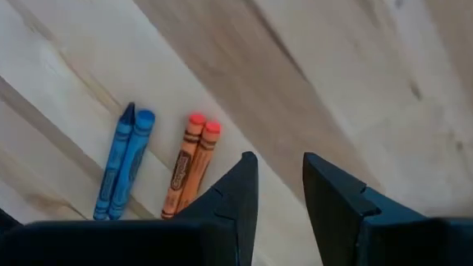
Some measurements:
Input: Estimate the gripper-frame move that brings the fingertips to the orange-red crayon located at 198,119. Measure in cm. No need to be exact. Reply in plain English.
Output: The arm brings its fingertips to the orange-red crayon located at 198,119 by translating the gripper 4 centimetres left, 1 centimetre up and 3 centimetres forward.
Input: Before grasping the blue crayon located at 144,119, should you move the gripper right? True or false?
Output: False.
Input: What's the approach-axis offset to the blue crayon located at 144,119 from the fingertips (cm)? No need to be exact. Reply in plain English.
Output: Ignoring sideways offset, the blue crayon located at 144,119 is ahead of the fingertips along the gripper's axis by 3 centimetres.
